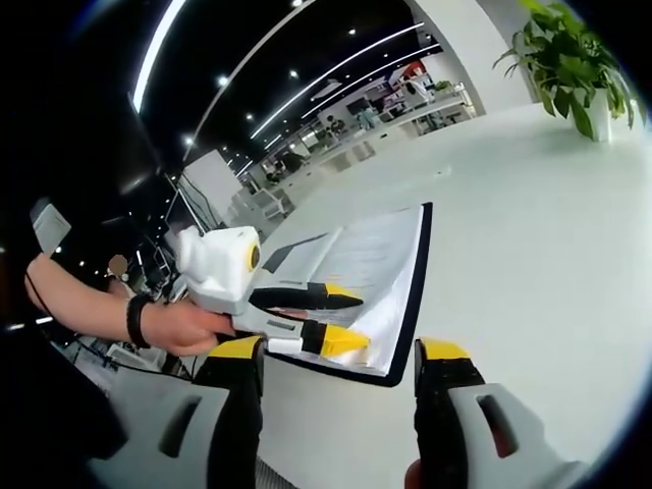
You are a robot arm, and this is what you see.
> Estimate the distance from the camera to the folder seen at [408, 306]. (in millimetres) Roughly is fine.
222
> Depth check: is point [366, 235] in front of point [235, 305] from the camera's point of view? Return a boolean.
False
> Which is nearest the camera out of point [275, 401] and point [169, 321]?
point [169, 321]
> camera distance: point [324, 189] less than point [297, 331]? Return a boolean.
False
